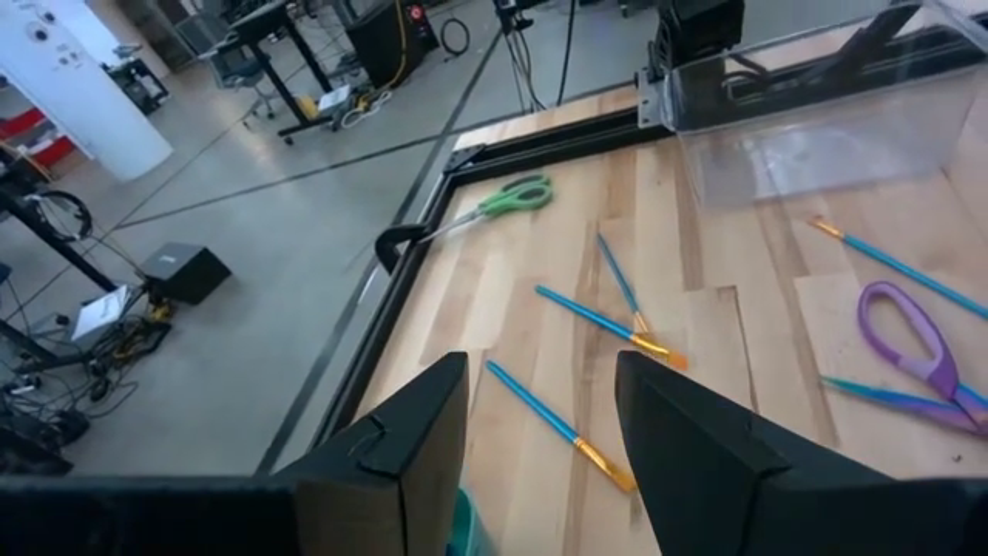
Input: To line the hand up with the purple-handled scissors, how far left or right, and how far up or down (centimetres)? Roughly is fine. Positive means right and down.
Output: (+27, +12)
Input: What distance along the pointing axis separates the jaws from the purple-handled scissors (centimetres)? Roughly is fine.
Output: 16
